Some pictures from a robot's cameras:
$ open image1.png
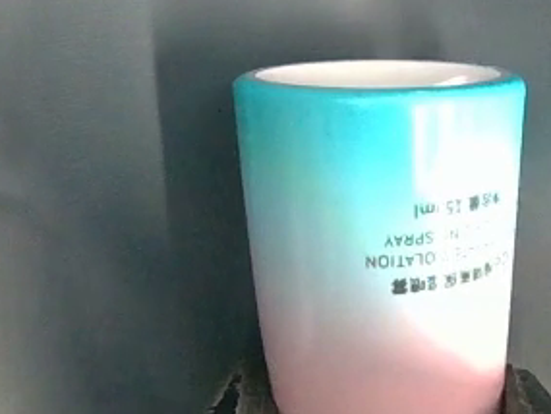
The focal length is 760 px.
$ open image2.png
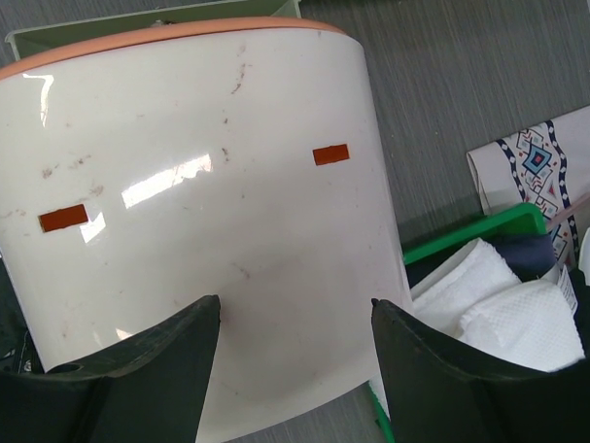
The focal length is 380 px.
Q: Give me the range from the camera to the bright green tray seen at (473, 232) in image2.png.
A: 35.8cm
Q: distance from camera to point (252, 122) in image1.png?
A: 10.4cm
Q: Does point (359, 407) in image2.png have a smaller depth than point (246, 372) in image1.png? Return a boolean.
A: false
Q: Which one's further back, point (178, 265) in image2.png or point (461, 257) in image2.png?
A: point (461, 257) in image2.png
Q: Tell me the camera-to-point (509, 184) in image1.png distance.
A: 10.3cm
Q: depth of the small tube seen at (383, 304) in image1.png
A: 10.0cm
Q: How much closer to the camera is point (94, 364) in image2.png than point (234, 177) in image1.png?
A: 5.4cm
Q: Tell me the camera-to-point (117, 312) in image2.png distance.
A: 14.7cm
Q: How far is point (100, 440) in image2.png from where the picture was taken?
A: 6.5cm
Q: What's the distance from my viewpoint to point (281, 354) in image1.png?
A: 11.2cm
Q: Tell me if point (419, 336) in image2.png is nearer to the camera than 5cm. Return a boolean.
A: false
